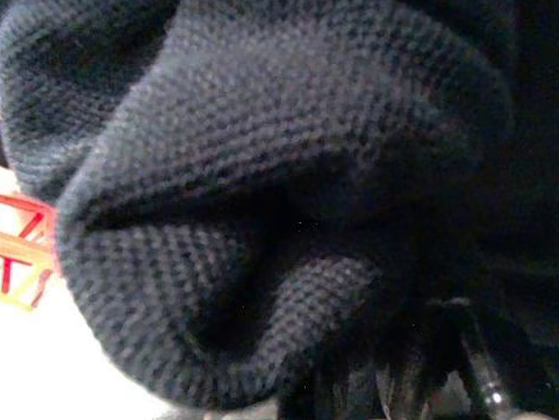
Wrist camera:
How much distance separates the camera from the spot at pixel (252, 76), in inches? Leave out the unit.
1.9
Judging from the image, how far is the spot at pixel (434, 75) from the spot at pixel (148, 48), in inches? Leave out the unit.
1.3
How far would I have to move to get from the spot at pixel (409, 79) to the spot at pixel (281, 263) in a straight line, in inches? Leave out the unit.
1.0
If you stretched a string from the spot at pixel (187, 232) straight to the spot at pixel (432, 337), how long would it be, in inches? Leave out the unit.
1.4
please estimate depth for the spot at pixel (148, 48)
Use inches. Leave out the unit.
2.2
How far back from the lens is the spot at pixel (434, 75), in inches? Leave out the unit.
1.9
